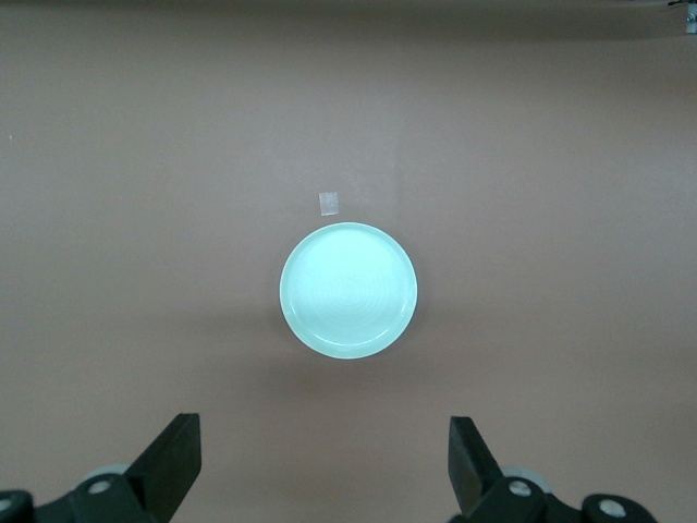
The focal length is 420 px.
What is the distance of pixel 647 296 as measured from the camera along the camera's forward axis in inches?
23.63

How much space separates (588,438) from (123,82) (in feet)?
2.678

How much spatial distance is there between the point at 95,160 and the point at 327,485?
0.549 meters

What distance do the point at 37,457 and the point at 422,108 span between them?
714mm

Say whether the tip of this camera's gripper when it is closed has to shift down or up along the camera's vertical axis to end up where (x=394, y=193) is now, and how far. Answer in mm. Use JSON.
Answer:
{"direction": "up", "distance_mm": 162}

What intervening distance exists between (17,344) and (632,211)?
0.870 m

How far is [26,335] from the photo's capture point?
569mm

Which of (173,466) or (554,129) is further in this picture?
(554,129)

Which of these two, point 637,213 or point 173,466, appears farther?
point 637,213

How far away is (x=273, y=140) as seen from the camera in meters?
0.564

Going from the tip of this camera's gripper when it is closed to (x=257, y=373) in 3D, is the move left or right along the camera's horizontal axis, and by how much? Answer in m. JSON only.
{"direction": "left", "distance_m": 0.121}

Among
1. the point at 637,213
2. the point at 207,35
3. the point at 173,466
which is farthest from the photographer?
the point at 637,213

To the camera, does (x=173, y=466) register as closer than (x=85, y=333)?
Yes

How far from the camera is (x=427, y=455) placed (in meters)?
0.604

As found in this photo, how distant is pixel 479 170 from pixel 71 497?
568 millimetres

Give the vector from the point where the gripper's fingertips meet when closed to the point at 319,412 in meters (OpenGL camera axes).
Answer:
(-0.035, -0.144, -0.430)

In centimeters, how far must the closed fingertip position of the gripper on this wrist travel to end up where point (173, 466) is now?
5.7

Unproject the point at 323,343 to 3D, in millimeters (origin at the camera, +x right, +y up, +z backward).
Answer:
(-38, -106, -578)

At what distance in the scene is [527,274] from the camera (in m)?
0.591

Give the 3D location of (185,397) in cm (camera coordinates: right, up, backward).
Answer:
(-23.1, -18.2, -58.4)

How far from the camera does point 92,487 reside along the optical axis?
0.103 metres

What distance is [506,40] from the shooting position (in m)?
0.568

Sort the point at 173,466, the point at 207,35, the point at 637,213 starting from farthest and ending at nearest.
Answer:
the point at 637,213, the point at 207,35, the point at 173,466

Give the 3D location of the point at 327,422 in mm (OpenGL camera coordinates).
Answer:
(-35, -220, -595)

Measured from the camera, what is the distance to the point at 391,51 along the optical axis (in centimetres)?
56.2

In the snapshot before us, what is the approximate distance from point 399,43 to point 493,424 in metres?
0.547

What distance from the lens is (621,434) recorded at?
614 mm
